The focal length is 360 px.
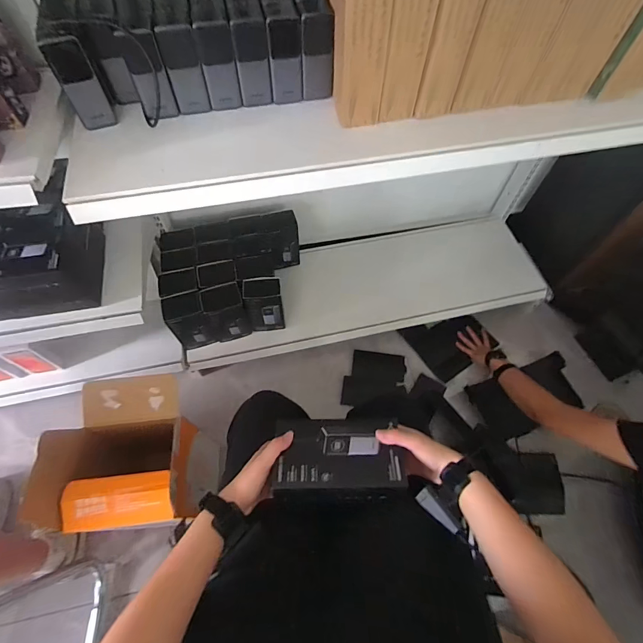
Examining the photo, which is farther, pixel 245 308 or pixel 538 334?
pixel 538 334

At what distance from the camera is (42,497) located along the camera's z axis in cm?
68.5

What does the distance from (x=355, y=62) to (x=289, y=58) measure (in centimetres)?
12.8

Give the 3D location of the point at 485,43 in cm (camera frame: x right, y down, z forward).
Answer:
(26.6, -44.9, 58.4)

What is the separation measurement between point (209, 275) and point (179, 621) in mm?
782

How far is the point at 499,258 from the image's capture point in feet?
4.543

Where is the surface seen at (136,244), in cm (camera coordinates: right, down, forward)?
(-45.0, -18.7, 88.1)

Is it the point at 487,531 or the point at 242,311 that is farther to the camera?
the point at 242,311

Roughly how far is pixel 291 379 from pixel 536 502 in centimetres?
87.3

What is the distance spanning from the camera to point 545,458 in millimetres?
1189

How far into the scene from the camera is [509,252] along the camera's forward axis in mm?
1388

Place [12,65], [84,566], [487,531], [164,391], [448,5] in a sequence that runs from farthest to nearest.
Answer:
[84,566] → [164,391] → [12,65] → [448,5] → [487,531]

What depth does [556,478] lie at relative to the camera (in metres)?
1.160

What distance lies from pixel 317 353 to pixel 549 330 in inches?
36.75

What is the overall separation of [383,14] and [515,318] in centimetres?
133.7

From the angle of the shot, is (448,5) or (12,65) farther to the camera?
(12,65)

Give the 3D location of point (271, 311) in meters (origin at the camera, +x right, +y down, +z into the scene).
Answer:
(-0.144, -0.030, 1.041)

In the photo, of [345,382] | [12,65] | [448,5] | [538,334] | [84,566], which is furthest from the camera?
[538,334]

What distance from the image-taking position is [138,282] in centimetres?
85.7

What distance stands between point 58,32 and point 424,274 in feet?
3.825

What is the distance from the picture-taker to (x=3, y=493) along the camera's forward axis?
40.22 inches

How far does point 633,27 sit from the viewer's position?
0.617 metres

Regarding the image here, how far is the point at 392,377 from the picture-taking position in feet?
4.191
